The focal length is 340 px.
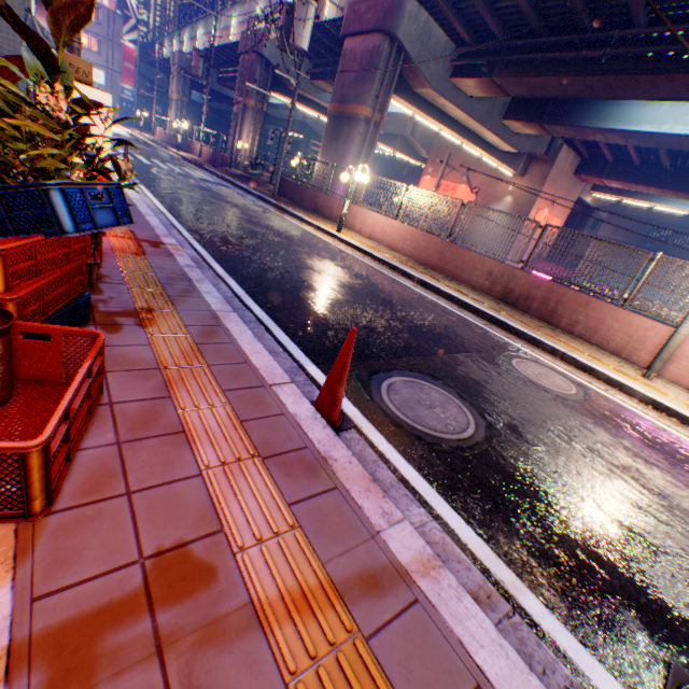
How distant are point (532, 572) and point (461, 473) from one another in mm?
794

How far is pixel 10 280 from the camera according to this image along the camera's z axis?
5.97ft

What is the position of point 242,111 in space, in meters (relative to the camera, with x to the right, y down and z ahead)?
(-7.77, -17.80, 26.31)

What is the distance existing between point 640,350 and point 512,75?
45.9ft

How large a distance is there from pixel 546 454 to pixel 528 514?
1.10m

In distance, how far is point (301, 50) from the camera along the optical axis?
587 inches

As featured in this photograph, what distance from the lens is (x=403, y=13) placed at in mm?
14523

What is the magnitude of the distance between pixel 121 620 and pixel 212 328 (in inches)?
95.0

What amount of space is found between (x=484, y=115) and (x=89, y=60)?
50539 mm

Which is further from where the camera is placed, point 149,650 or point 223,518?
point 223,518

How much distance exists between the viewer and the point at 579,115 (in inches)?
696

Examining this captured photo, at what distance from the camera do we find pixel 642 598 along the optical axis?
7.39 ft

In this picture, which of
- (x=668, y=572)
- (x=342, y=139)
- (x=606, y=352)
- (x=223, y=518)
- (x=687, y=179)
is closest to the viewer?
(x=223, y=518)

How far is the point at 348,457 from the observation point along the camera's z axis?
2.28 m

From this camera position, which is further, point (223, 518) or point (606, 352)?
point (606, 352)

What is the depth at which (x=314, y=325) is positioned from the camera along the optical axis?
185 inches

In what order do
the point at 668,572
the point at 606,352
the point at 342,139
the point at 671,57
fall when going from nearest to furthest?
the point at 668,572 < the point at 606,352 < the point at 671,57 < the point at 342,139

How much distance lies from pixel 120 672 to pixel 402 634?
102 centimetres

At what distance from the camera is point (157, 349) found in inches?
106

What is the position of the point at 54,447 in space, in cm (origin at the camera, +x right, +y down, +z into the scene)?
(-118, 42, 140)

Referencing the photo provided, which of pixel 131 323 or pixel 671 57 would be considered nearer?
pixel 131 323

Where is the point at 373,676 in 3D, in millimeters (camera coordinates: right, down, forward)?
(105, 1226, 1271)

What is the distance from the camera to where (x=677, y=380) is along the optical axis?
702 centimetres
